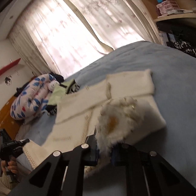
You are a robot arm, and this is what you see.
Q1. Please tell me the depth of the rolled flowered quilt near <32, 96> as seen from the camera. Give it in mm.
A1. 832 mm

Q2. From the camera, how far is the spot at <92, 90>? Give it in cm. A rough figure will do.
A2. 55 cm

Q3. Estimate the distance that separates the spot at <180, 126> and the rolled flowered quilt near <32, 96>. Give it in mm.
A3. 1152 mm

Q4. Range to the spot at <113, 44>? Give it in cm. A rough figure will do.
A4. 117 cm

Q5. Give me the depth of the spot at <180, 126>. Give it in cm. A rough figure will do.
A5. 13 cm

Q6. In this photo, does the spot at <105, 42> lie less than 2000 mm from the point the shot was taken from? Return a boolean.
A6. True

